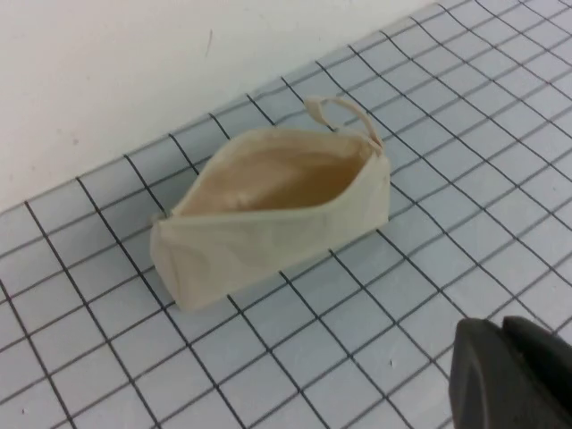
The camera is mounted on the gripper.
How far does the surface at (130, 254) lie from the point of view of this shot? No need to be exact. Maybe 47 centimetres.
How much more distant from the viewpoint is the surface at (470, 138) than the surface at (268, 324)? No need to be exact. Looks like 13 centimetres.
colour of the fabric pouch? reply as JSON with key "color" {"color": "cream"}
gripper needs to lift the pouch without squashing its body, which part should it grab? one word Strap
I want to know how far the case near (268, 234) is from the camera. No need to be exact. I'd say 39 centimetres.
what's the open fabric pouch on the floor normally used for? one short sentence It's used for holding and carrying small items.
